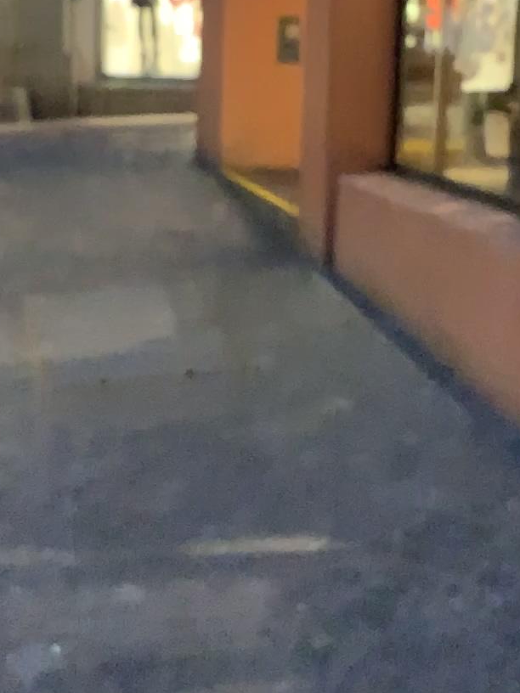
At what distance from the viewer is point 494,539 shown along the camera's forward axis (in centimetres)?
330

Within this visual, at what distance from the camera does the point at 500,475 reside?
3.71 metres

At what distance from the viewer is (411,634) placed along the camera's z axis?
2839 mm

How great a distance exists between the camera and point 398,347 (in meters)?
4.76

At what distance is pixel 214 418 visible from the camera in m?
4.12

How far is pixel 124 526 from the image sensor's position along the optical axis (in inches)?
134
